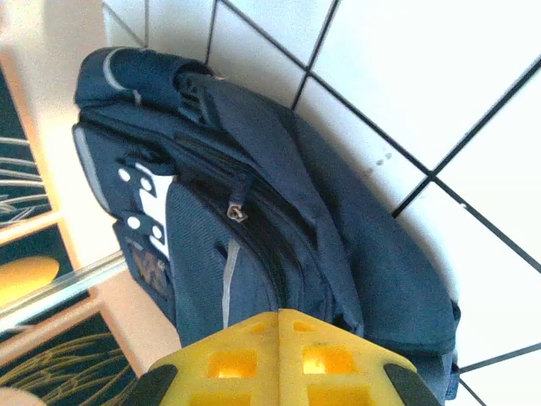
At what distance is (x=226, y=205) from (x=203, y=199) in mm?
22

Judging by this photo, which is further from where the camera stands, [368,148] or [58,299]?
[58,299]

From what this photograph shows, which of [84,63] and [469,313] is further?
[84,63]

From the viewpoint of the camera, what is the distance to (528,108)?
13.9cm

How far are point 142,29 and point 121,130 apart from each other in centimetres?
11.3

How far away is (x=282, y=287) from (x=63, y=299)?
802 millimetres

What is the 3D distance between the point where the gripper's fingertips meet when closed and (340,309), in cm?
11.9

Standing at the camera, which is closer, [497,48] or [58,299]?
[497,48]

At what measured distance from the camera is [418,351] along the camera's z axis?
196mm

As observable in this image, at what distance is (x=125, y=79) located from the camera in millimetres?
278

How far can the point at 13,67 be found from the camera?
0.40 m

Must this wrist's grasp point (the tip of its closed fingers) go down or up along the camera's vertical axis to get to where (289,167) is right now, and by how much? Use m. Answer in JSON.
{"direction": "up", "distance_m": 0.057}

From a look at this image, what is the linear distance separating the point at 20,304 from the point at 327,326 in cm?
90.8

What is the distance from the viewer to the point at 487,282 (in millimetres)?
182

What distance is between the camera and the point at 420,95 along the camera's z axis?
0.554 feet

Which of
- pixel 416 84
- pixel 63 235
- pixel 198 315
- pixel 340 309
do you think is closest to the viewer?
pixel 416 84

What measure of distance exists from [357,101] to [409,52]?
0.131ft

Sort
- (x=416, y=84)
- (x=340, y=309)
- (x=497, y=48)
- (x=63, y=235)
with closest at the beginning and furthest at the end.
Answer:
(x=497, y=48), (x=416, y=84), (x=340, y=309), (x=63, y=235)

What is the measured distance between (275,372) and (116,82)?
0.974 feet

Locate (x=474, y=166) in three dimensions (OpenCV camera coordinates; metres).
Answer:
(0.101, -0.020, 0.164)

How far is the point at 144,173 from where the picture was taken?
0.31 m

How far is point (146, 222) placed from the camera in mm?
367

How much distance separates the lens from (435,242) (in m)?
0.20

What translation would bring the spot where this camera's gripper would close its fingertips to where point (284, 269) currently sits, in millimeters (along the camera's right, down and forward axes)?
(7, 3, 109)

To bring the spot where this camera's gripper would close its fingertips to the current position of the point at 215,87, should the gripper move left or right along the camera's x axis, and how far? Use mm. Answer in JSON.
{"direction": "left", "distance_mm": 38}

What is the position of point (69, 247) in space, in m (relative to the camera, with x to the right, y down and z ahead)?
(-0.443, 0.090, 0.732)

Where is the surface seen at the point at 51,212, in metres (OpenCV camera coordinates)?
(-0.411, 0.012, 0.621)
